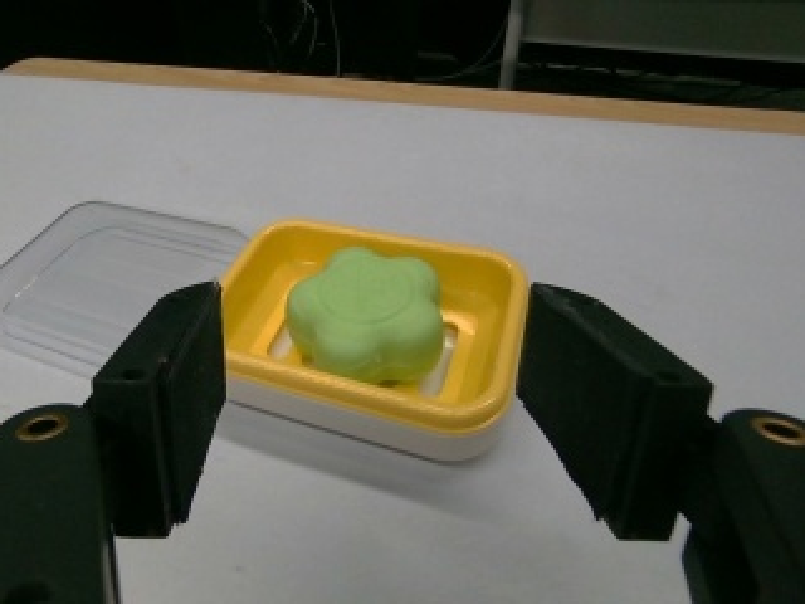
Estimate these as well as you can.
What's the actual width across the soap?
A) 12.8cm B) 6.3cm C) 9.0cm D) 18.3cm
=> B
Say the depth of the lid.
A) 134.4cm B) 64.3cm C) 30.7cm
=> C
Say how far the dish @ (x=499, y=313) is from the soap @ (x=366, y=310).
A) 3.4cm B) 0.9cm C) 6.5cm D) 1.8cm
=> C
